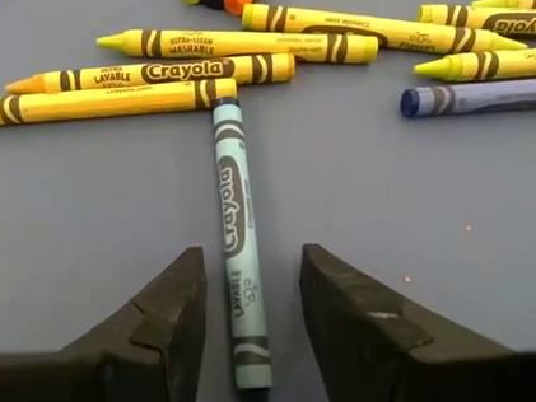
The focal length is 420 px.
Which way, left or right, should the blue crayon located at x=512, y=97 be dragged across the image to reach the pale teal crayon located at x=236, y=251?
left
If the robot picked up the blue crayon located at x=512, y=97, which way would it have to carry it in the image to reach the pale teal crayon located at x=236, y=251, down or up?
down
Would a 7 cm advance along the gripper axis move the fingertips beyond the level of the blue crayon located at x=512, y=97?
yep
